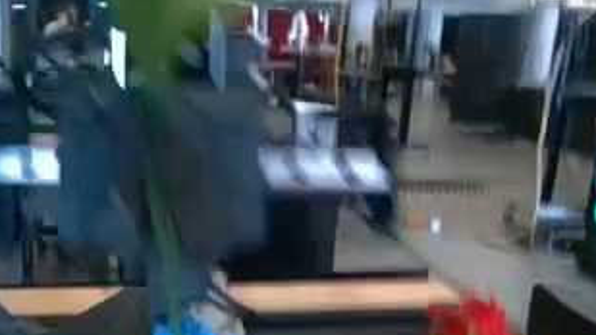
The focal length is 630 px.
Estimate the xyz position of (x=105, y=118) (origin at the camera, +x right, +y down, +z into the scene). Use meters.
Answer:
(-0.073, -0.018, 0.234)

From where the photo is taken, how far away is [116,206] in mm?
230

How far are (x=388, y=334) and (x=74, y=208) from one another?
1.697ft

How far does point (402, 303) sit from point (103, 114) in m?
0.603

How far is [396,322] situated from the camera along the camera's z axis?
2.350 feet

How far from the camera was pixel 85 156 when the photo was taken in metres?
0.236

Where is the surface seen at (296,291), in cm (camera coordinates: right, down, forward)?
(-0.4, 16.1, 79.8)

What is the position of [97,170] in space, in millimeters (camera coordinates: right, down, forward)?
(-76, 1, 234)

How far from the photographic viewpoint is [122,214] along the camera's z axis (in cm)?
23.0

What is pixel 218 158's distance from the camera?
0.701 ft

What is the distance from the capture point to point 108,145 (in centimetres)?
23.3

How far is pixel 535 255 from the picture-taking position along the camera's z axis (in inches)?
145.27

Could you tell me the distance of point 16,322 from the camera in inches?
23.43

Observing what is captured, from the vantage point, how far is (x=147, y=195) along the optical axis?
22.2 centimetres
